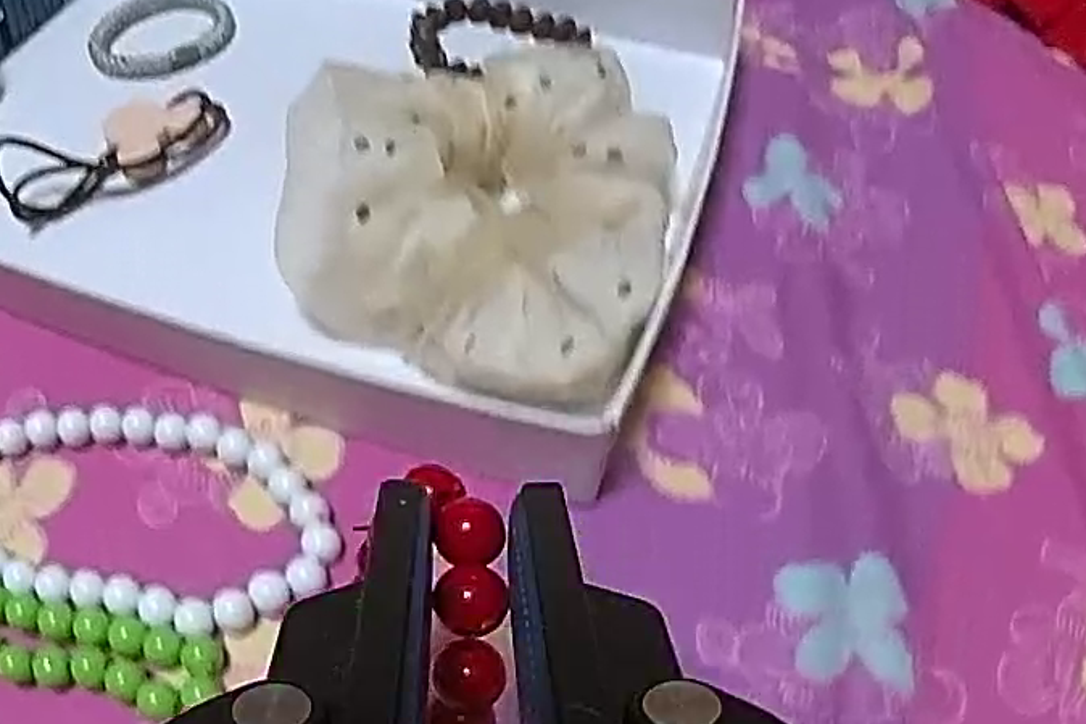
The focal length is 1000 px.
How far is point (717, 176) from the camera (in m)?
0.317
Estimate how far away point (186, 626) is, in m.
0.207
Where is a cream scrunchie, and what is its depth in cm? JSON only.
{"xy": [480, 216], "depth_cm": 26.1}
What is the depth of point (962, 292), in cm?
27.7
